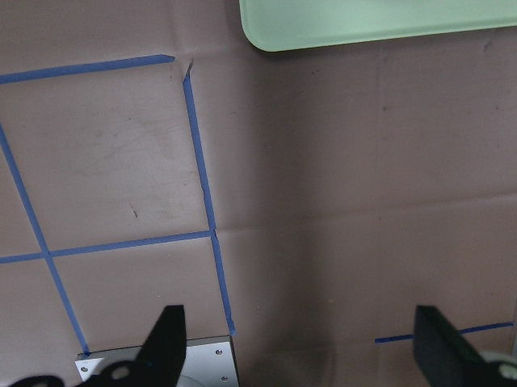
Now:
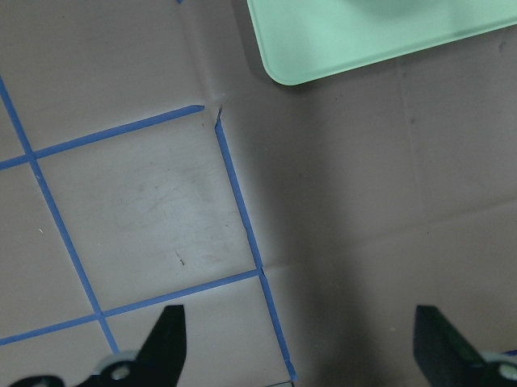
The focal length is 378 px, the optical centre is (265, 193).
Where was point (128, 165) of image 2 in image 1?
[87, 108]
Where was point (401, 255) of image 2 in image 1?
[350, 235]
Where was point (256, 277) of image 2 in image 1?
[208, 238]
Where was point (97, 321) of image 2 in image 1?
[44, 259]
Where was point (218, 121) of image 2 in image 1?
[187, 76]
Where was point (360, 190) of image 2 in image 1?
[322, 169]
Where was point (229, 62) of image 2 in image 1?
[206, 14]
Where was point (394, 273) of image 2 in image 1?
[341, 251]
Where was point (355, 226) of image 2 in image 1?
[312, 203]
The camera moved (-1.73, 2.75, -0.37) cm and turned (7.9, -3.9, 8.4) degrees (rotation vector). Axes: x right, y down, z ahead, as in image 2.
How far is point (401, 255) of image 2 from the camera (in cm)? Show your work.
Same point in image 1: (350, 235)
Lens distortion: small
Corrected for the turn = (350, 235) rotated by (-7.9, 3.9, -8.4) degrees = (389, 275)
Parallax in y = 275 - 255 = 20 px
Pixels from centre = 275 - 193 = 82 px
Depth = (focal length * move down - pixels from centre * move ahead) / parallax = (378 * 2.75 - 82 * (-0.37)) / 20 = (1039.5 - (-30.34)) / 20 = 1069.84 / 20 = 53.5 cm
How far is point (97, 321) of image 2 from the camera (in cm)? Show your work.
Same point in image 1: (44, 259)
Lens distortion: small
Corrected for the turn = (44, 259) rotated by (-7.9, 3.9, -8.4) degrees = (85, 341)
Parallax in y = 341 - 321 = 20 px
Pixels from centre = 341 - 193 = 148 px
Depth = (focal length * move down - pixels from centre * move ahead) / parallax = (378 * 2.75 - 148 * (-0.37)) / 20 = (1039.5 - (-54.76)) / 20 = 1094.26 / 20 = 54.7 cm
